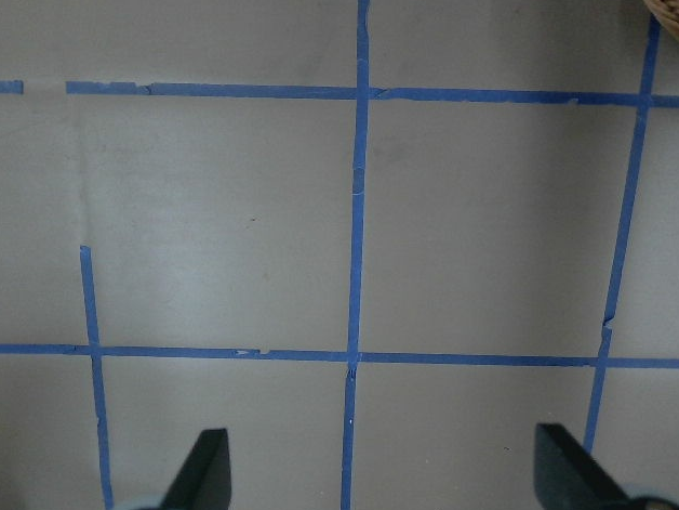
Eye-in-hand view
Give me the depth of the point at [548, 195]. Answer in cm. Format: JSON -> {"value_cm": 43.7}
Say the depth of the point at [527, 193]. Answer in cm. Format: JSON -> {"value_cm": 43.7}
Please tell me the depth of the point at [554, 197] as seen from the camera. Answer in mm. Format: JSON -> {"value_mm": 437}
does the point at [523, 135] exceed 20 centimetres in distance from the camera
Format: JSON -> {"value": true}
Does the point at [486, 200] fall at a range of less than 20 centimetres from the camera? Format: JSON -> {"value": false}
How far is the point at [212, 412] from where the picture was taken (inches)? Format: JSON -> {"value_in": 19.4}
